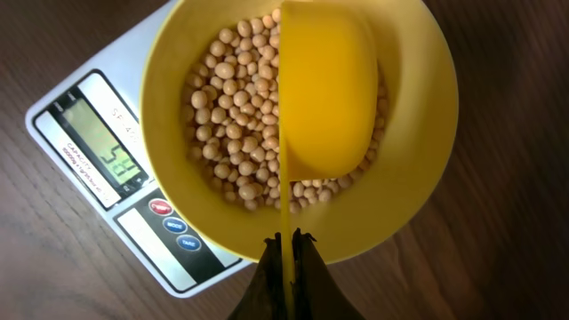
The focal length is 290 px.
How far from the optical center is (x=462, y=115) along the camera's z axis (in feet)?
0.647

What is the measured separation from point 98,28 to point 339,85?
15.9 centimetres

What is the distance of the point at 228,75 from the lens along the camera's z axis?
5.95 inches

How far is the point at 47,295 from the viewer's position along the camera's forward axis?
204 mm

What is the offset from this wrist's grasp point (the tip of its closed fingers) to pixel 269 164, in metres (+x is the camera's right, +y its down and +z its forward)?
(-0.006, -0.031, 0.065)

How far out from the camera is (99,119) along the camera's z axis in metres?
0.164

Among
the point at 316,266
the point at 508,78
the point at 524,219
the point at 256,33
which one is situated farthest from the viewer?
the point at 524,219

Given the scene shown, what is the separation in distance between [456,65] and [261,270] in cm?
19.2

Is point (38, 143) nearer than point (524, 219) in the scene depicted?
Yes

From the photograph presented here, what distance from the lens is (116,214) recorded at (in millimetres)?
180

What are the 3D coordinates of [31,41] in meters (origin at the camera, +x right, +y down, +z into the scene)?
(-0.149, -0.070, 0.171)

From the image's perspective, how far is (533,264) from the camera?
22.6 centimetres

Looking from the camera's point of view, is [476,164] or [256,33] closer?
[256,33]

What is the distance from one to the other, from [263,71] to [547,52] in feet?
0.638

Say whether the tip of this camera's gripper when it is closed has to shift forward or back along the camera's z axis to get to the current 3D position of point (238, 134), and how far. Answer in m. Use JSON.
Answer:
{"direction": "forward", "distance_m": 0.062}

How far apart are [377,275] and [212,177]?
14.7cm

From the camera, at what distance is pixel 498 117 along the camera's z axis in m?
0.199

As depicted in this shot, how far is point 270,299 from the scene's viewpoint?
5.9cm

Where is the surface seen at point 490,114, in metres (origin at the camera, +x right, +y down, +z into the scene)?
(0.145, -0.031, 0.198)

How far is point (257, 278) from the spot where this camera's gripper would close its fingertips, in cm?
2.9

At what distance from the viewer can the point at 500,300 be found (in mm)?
231

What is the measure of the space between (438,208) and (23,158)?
0.935 feet

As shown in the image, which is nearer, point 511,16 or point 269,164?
point 269,164

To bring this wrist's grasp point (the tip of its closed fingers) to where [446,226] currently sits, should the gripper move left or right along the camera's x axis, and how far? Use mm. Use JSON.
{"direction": "right", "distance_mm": 123}

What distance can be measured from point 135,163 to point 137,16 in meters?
0.088

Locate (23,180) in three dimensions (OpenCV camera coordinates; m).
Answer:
(-0.169, 0.014, 0.187)

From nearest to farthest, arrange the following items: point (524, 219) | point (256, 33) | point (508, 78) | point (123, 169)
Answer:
point (256, 33)
point (123, 169)
point (508, 78)
point (524, 219)
